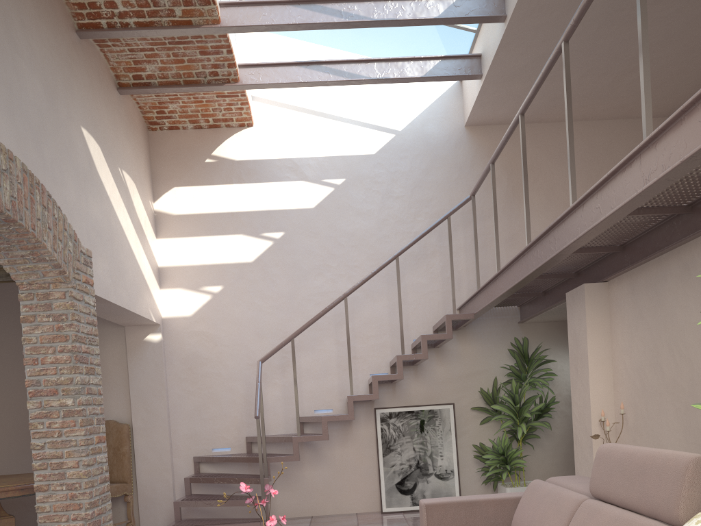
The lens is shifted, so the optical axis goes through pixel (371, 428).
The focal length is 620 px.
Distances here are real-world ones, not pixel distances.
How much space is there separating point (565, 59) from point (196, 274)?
15.0 feet

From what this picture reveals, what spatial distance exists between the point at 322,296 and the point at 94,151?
263cm

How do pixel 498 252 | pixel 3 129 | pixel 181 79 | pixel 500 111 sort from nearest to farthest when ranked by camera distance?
pixel 3 129
pixel 498 252
pixel 181 79
pixel 500 111

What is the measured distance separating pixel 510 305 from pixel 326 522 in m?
3.15

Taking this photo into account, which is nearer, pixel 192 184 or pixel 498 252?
pixel 498 252

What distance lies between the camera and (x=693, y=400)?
12.1 feet

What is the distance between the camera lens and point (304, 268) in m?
6.93

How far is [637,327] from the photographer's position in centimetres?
432

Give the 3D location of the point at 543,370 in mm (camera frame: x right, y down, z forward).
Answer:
(1801, -608, 6509)

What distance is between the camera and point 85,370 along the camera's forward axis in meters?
4.71

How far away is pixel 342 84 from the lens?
6.02 m

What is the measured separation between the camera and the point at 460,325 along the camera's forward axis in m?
6.70

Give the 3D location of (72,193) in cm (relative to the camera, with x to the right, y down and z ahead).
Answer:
(-227, -178, 470)

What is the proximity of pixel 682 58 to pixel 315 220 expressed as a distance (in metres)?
3.89

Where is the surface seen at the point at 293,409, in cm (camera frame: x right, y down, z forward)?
(-88, -21, 698)

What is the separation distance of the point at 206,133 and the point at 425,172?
2457 millimetres

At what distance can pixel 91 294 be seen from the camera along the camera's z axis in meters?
4.91

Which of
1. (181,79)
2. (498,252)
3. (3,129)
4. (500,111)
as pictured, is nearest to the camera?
(3,129)

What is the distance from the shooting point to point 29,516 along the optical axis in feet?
22.6

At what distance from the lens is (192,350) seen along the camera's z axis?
22.7 feet

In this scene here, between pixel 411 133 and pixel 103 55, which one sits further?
pixel 411 133

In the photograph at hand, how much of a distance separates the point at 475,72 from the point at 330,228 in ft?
6.92

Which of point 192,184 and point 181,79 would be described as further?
point 192,184
